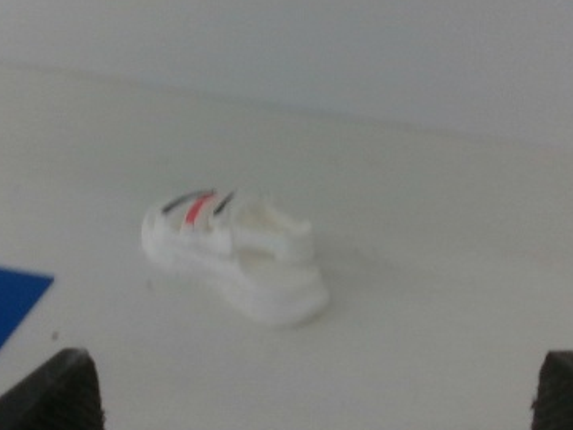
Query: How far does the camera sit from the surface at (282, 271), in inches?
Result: Approx. 15.5 inches
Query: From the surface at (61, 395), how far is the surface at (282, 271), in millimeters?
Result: Approx. 298 millimeters
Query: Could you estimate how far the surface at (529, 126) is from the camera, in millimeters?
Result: Approx. 629 millimeters
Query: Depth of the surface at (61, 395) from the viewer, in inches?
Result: Approx. 3.8 inches
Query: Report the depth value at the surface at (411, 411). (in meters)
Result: Approx. 0.345 meters
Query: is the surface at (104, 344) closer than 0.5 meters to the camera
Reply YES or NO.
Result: YES
